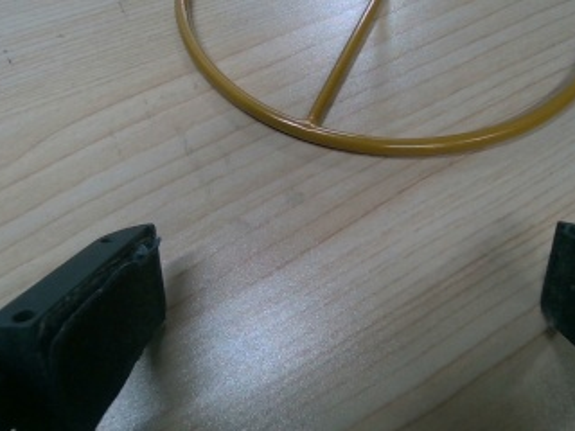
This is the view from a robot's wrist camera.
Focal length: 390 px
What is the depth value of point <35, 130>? 142 millimetres or so.
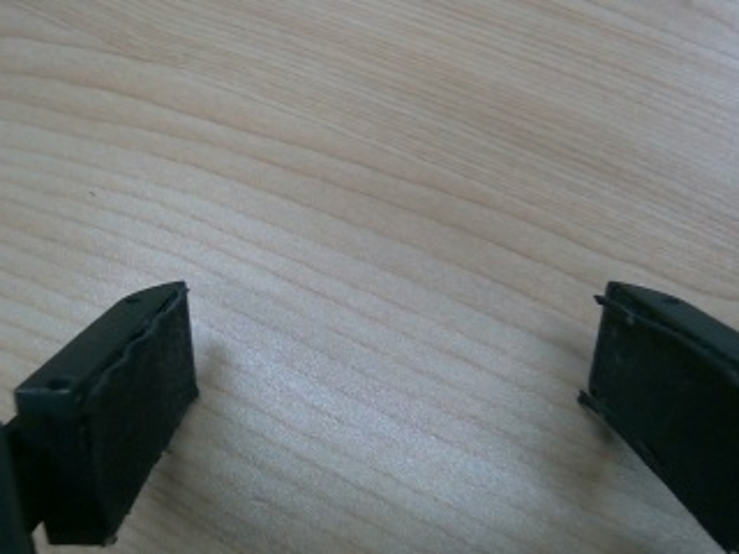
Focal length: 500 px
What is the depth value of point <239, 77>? 154 millimetres or so.
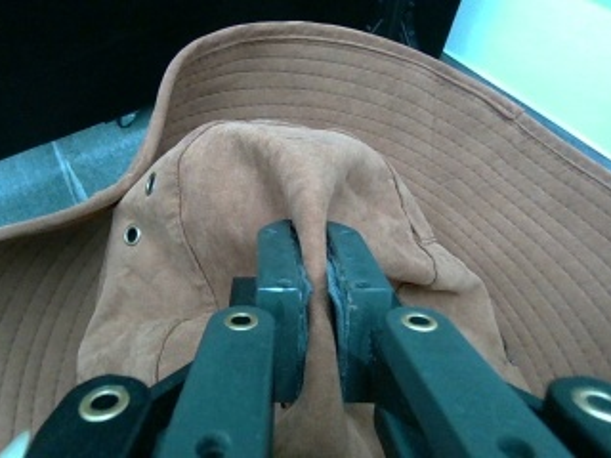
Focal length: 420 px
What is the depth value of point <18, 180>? 1220 millimetres or so.
